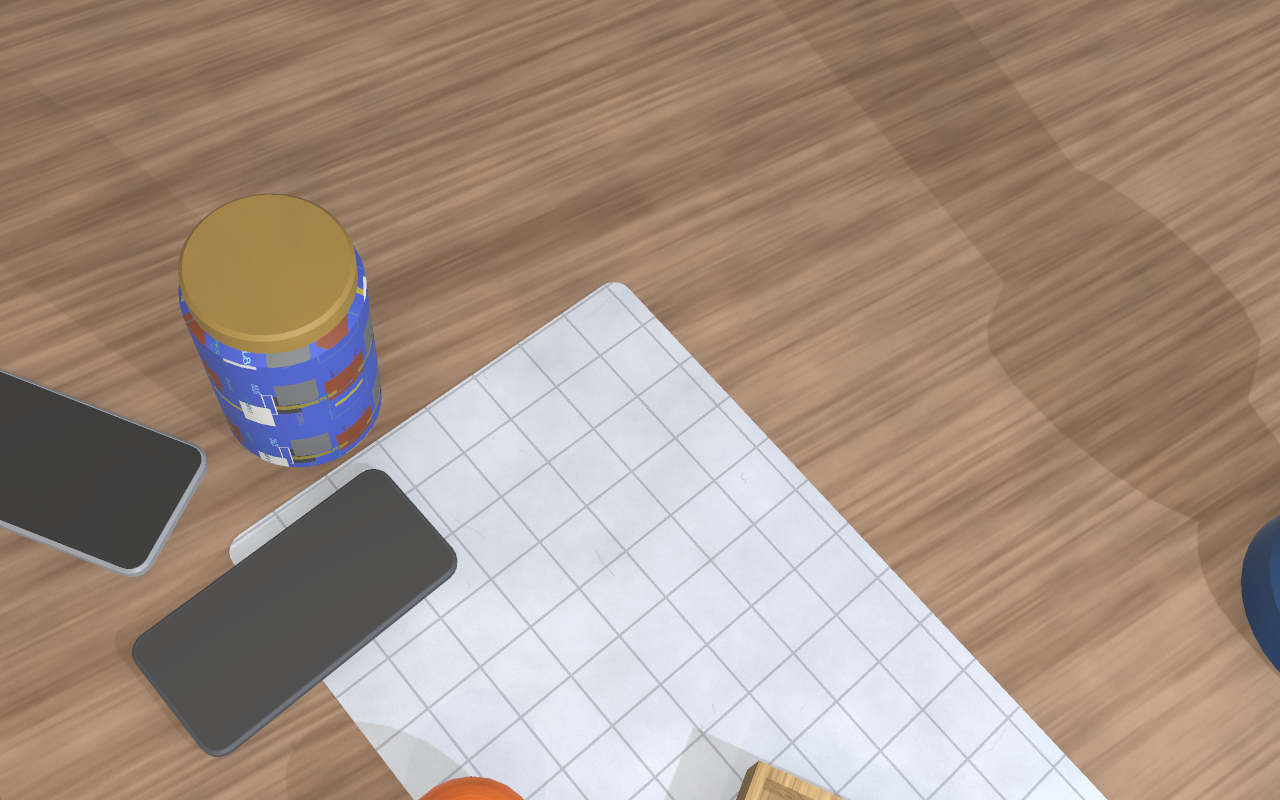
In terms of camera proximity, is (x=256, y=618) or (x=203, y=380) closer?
(x=256, y=618)

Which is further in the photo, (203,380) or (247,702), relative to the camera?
(203,380)

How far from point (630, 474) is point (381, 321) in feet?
0.533

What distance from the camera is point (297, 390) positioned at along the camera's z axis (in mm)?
559

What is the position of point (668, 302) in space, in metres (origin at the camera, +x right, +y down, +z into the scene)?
(0.016, -0.056, 0.714)

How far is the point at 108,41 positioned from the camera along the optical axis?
0.741 metres

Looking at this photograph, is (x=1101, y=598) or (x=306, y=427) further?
(x=1101, y=598)

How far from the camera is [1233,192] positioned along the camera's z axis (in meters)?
0.803

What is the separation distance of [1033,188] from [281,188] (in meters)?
0.461

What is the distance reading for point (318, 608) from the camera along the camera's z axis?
0.604 metres

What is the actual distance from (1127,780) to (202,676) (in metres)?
0.460

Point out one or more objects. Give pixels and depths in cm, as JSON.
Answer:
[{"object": "jar", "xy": [282, 327], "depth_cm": 52.2}]

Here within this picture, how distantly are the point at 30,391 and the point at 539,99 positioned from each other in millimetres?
335

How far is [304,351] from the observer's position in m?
0.537

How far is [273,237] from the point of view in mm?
539

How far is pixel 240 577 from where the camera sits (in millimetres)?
606

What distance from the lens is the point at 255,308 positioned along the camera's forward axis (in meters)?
0.524

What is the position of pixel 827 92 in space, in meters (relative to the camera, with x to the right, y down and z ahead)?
(0.120, -0.197, 0.796)
